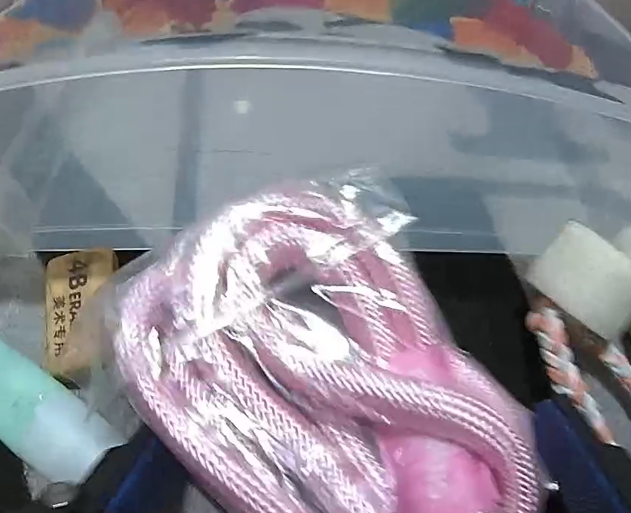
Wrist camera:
Can you estimate how far point column 467, row 428 is from point column 250, row 26 (cm)? Answer: approx. 22.0 cm
How much farther from the viewer is point column 250, row 26 than point column 2, row 384 (cm)? Answer: approx. 12.3 cm
camera to point column 483, row 395 longer than camera to point column 623, row 404? Answer: no
Determine whether point column 316, row 317 is located at a distance greater than 20 cm from the camera. Answer: no
What's the camera's distance to point column 467, row 428 (cm)? Answer: approx. 9.0 cm
